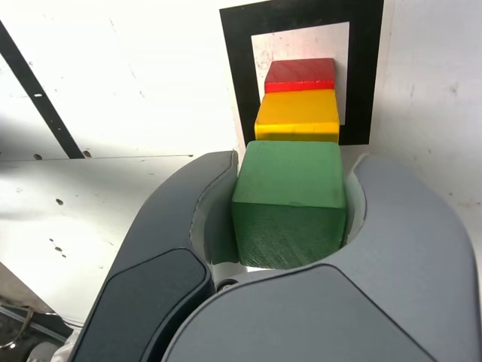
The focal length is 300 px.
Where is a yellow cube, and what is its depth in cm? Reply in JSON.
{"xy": [300, 115], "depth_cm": 14.6}
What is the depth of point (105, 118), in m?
0.26
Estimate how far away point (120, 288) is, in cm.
6.8
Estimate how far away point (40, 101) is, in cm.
26.3
